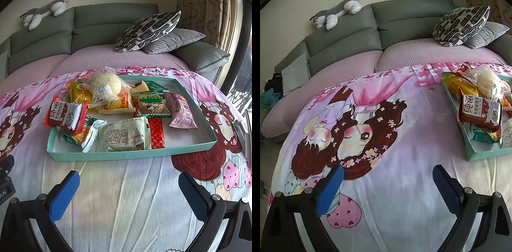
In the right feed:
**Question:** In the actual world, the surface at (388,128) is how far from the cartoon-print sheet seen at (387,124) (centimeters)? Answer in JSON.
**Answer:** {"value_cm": 1.2}

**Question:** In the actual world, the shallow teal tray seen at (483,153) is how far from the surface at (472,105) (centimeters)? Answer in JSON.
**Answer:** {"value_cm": 7.1}

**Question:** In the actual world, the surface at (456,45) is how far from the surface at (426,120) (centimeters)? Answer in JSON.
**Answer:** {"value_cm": 54.4}

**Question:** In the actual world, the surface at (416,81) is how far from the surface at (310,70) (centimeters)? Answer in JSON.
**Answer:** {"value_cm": 119.5}

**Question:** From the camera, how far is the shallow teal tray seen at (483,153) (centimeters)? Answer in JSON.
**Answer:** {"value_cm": 12.0}

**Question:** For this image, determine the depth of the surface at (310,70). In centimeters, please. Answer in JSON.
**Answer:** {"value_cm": 97.6}

